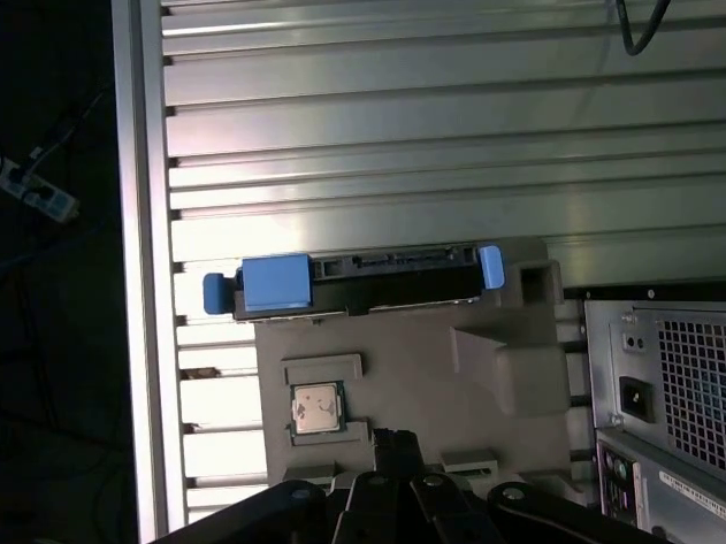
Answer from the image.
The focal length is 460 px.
Q: How far does the disk at (391,282) lie from the point of view of this shot in mm? A rough figure will do.
A: 183
Q: Please determine how far apart the computer case at (667,388) and the grey fixture at (455,388) are. [mm] A rough figure will do.
A: 130
Q: Note to self: check how much farther the spot at (51,297) is from the camera than the spot at (609,45). [mm] A rough figure will do.
A: 783
Q: which is nearer, the processor chip at (314,407) or the computer case at (667,388)
A: computer case
Q: Estimate how far from the lens the spot at (612,41) is. [mm] A rough figure will do.
A: 348
Q: Estimate depth: the spot at (60,59). [mm] A rough figure will do.
A: 1182
Q: Which has the larger depth value, the grey fixture at (455,388) or the spot at (682,433)?
A: grey fixture at (455,388)
Q: what depth is the ribbed aluminium table at (397,133) at
[mm] A rough figure will do.
A: 344
